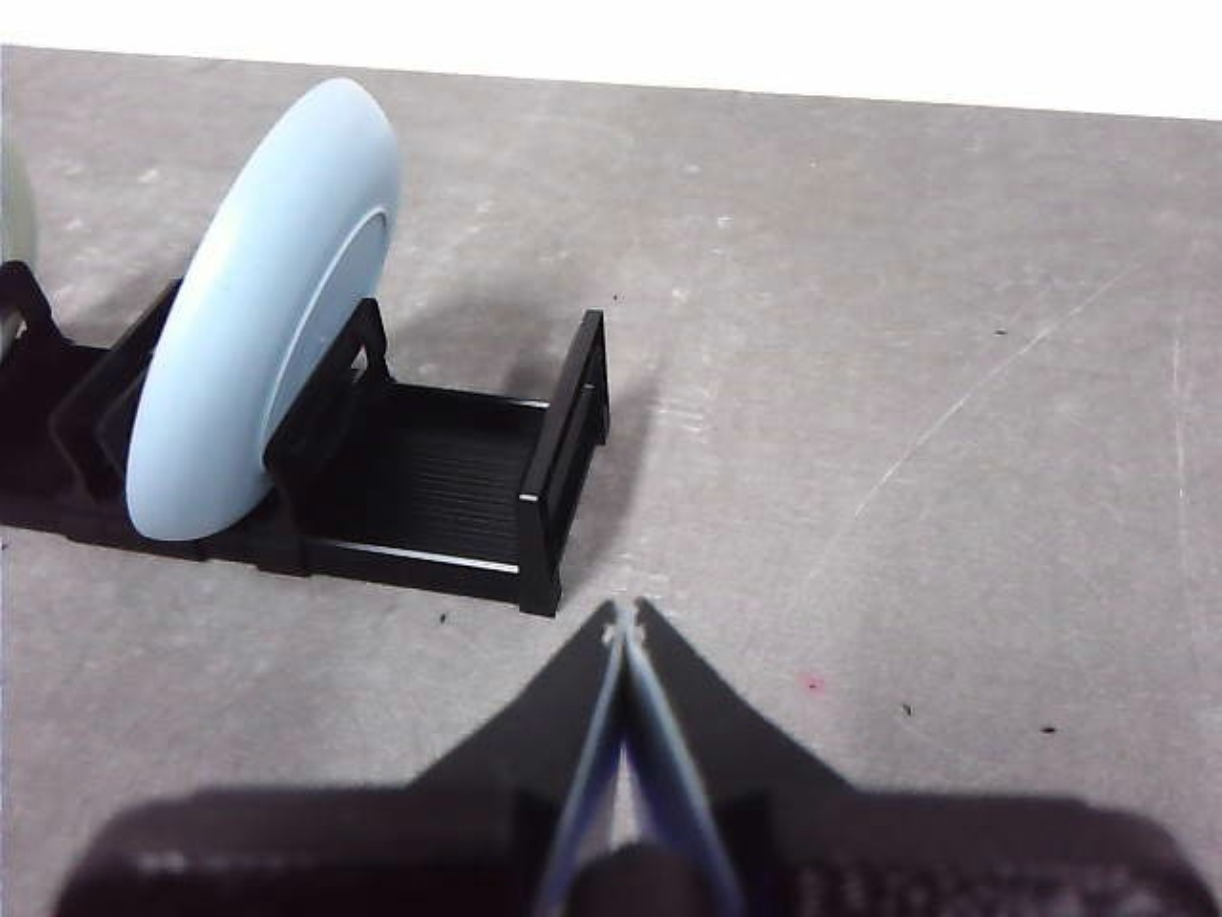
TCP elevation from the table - 20.8 cm
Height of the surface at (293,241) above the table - 16.7 cm
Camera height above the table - 32.4 cm
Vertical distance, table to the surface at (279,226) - 17.4 cm
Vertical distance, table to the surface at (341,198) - 16.6 cm
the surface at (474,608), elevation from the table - 0.0 cm
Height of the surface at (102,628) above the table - 0.0 cm
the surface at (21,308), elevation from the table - 5.3 cm
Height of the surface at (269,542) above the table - 1.9 cm
